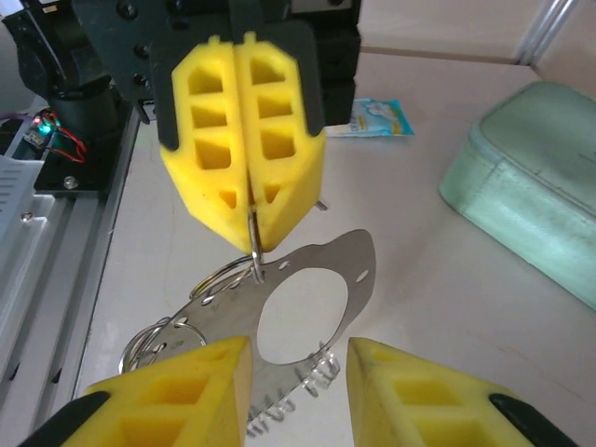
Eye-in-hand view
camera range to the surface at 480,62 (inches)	28.1
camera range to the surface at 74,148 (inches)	15.4
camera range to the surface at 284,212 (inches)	4.3
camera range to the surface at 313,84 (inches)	4.5
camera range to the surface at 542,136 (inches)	15.5
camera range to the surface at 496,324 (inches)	13.3
